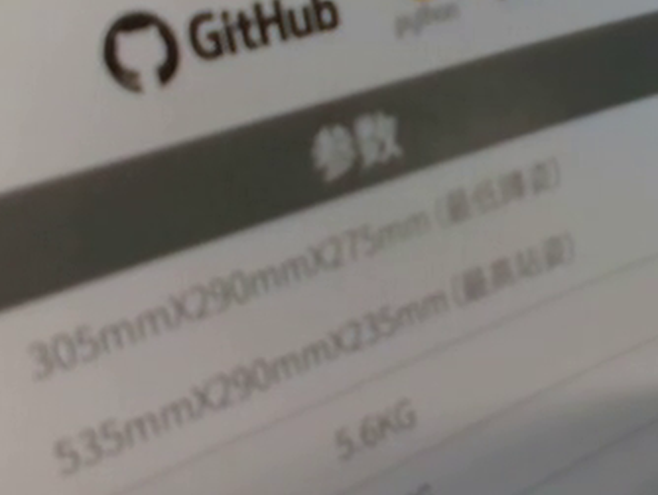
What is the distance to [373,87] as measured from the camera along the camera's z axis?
0.329ft

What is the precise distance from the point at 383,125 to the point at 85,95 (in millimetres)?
25

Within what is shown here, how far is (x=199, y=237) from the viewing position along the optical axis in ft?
0.312

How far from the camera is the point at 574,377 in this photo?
0.112 m

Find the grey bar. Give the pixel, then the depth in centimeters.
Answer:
(353, 148), 10.0 centimeters

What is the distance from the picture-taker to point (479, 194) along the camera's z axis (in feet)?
0.348

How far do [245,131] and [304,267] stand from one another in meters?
0.012

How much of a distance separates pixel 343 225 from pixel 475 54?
20 mm

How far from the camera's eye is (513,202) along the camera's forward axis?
0.108 metres

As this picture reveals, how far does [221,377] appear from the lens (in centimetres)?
9.7

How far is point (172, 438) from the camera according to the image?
9.6 cm

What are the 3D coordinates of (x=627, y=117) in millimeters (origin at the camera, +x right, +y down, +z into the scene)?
(29, -13, 113)

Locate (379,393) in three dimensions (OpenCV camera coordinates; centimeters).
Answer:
(0.4, 1.3, 10.3)

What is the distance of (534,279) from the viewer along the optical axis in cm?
11.0

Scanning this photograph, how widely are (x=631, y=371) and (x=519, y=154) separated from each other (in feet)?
0.083
